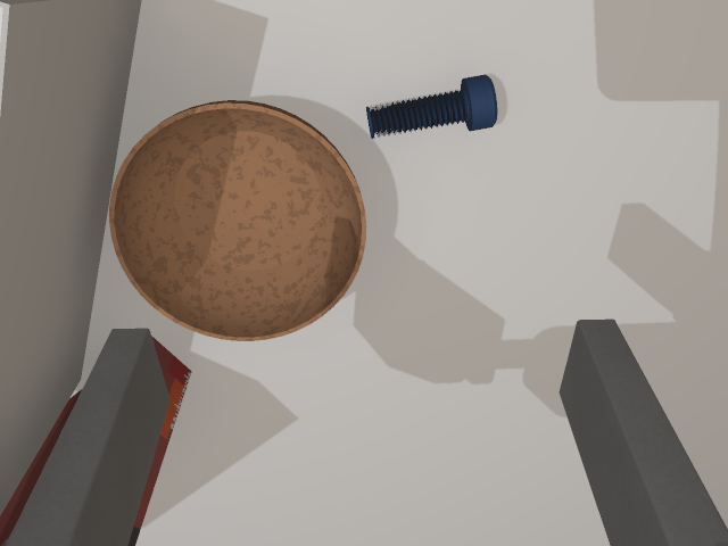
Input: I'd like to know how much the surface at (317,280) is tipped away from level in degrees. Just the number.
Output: 62
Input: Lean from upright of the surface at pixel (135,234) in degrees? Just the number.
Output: 19
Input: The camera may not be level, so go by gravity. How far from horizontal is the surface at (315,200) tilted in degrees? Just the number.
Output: 1
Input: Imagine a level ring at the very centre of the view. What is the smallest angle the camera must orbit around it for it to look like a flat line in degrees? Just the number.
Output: 65
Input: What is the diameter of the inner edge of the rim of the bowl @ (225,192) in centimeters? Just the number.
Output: 8
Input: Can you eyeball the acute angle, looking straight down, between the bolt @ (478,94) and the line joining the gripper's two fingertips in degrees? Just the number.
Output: 9
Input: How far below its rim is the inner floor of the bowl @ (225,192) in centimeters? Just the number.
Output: 3
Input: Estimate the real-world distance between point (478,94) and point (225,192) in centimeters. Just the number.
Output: 10
